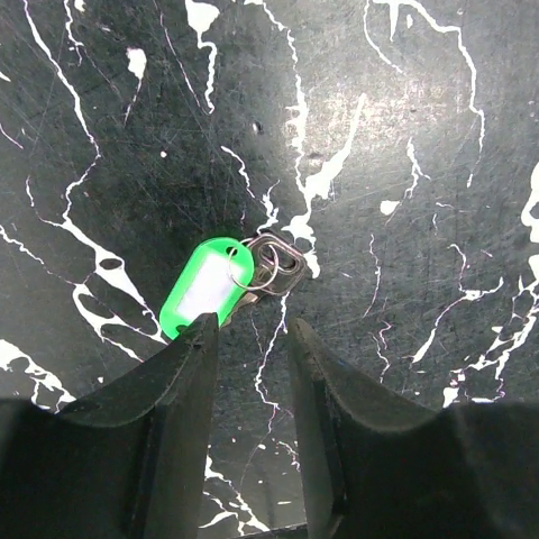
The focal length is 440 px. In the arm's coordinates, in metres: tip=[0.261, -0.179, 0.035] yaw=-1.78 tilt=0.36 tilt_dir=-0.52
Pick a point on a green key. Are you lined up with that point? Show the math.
Green key: pixel (206, 289)
Where the gripper would land: (246, 298)
Error right in the image ~ -0.014 m
Error up in the image ~ 0.007 m
Image right, in the arm's axes = (cos(yaw), sin(yaw)) = (cos(-1.78), sin(-1.78)) = (-0.208, -0.978)
Image up, in the arm's axes = (-sin(yaw), cos(yaw)) = (0.978, -0.208)
Move = error right * image right + error up * image up = -0.014 * (-0.208, -0.978) + 0.007 * (0.978, -0.208) = (0.010, 0.012) m
New position = tip + move = (0.261, -0.179) + (0.010, 0.012) = (0.271, -0.167) m
Distance to move = sqrt(0.010**2 + 0.012**2) = 0.016 m
Lined up (within 0.02 m)? 0.016 < 0.02, so yes
